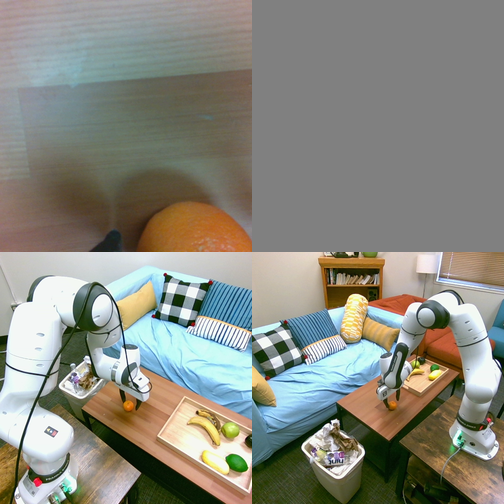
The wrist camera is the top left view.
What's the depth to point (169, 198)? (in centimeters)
16.1 cm
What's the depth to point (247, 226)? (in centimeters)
16.5 cm
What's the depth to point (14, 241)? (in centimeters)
16.1 cm
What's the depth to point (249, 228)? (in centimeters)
16.5 cm
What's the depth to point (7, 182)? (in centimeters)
15.4 cm
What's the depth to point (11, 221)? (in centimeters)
15.8 cm
